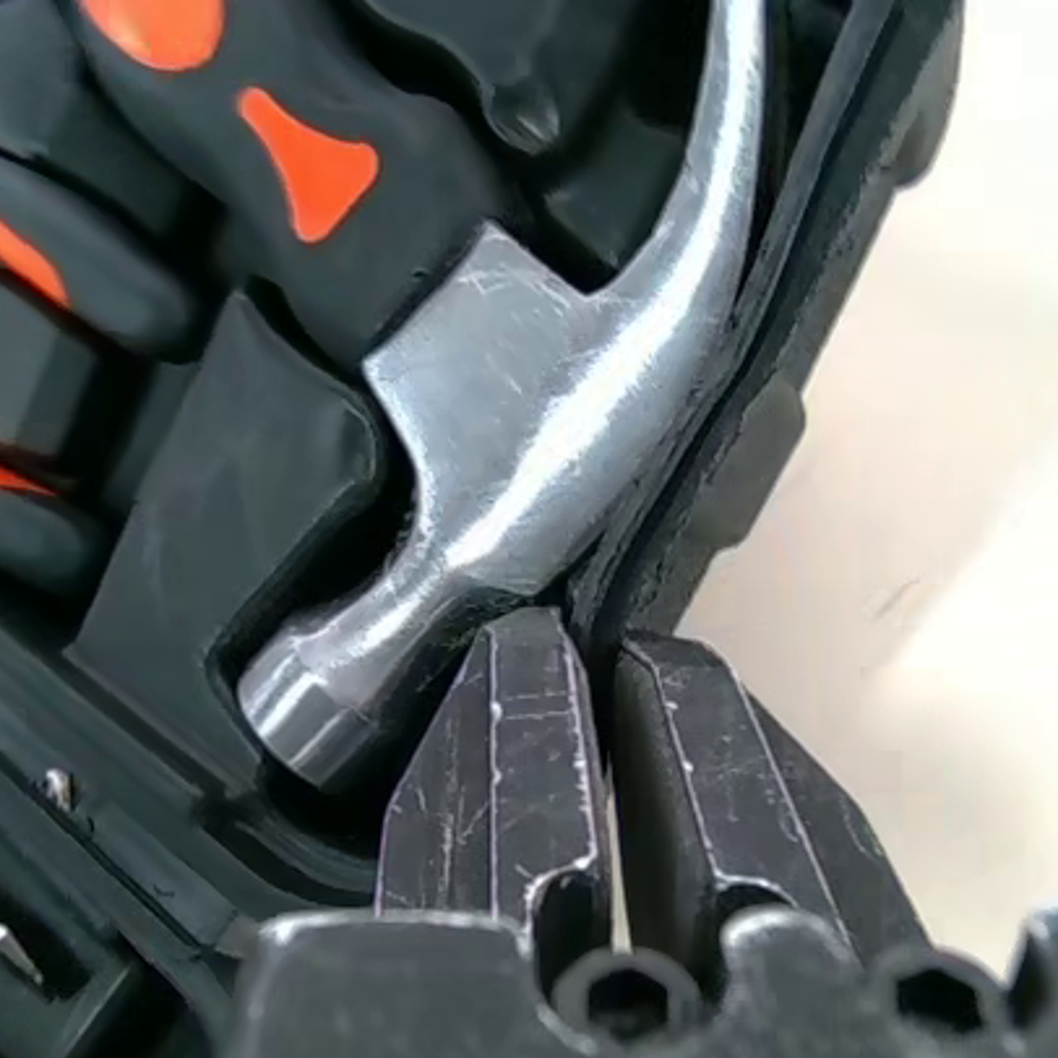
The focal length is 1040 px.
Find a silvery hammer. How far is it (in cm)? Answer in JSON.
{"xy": [527, 470], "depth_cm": 10.1}
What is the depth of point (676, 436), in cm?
9.8
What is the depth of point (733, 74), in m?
0.092
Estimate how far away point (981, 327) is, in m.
0.158
